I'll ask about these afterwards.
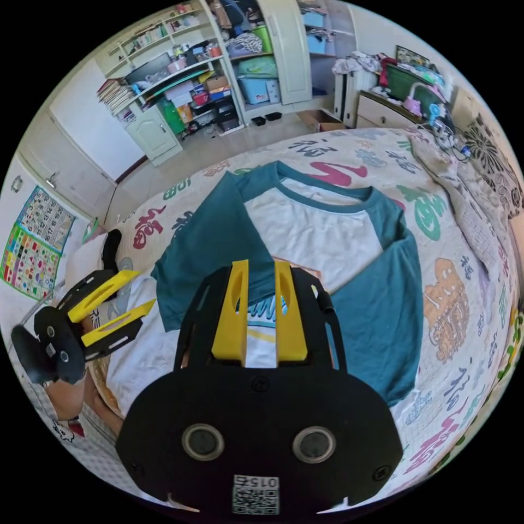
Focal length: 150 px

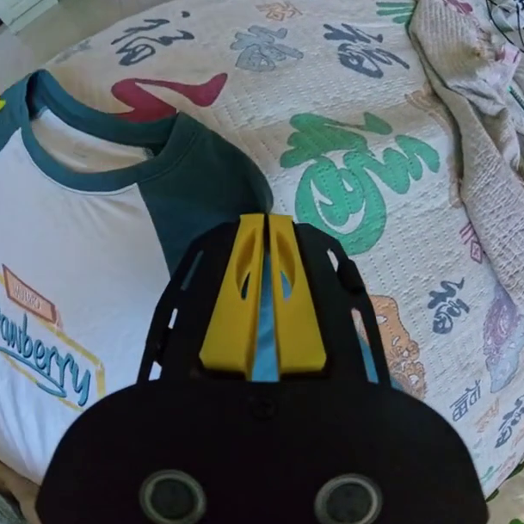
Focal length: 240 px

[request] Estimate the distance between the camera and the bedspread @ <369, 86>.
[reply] about 20 cm
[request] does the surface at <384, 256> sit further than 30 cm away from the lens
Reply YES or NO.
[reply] NO
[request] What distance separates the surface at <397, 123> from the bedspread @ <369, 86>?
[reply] about 5 cm
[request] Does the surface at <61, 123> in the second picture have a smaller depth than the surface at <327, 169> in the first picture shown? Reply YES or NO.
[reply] YES
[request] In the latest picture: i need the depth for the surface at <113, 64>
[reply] about 19 cm
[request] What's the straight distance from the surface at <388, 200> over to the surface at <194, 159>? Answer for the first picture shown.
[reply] about 152 cm
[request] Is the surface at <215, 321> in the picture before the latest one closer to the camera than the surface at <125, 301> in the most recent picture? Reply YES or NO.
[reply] YES
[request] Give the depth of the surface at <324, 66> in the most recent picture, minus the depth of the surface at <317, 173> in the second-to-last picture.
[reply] -6 cm
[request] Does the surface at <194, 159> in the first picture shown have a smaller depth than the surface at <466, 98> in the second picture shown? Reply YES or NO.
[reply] NO
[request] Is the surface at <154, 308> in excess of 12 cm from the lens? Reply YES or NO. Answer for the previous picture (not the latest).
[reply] YES
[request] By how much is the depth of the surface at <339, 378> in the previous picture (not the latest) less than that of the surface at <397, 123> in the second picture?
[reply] 15 cm
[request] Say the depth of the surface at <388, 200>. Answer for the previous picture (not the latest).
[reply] about 20 cm
